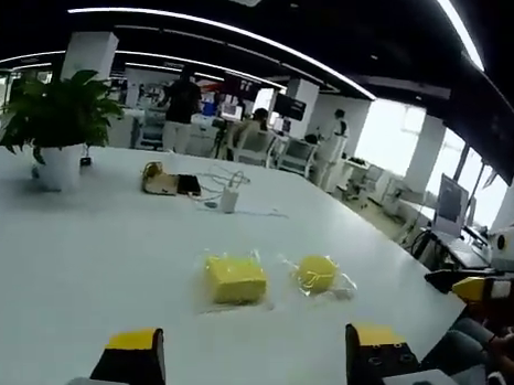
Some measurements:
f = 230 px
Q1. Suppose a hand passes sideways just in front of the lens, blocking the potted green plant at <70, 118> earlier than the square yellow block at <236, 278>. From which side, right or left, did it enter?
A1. left

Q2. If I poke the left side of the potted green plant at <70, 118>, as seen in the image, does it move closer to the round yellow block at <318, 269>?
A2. yes

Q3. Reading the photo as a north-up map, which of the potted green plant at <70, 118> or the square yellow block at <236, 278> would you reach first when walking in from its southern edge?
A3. the square yellow block

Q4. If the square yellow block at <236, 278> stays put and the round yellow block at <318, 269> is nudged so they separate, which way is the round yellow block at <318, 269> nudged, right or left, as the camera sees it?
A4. right

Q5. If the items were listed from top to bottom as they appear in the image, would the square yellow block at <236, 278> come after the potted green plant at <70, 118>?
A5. yes

